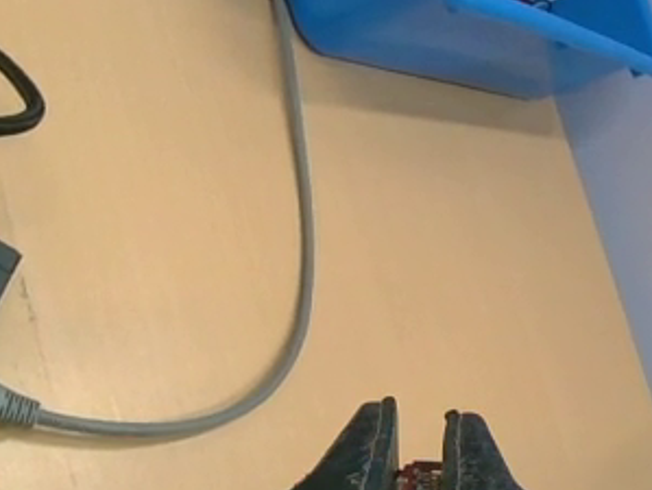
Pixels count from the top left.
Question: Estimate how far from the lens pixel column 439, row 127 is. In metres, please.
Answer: Approximately 0.667 m

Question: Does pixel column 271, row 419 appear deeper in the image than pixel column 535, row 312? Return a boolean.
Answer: False

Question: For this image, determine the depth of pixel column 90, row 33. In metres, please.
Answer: Approximately 0.458 m

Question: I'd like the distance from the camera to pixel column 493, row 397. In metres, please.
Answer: Approximately 0.590 m

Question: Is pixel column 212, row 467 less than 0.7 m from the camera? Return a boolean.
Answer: True

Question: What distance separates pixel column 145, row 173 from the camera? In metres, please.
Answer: Approximately 0.449 m

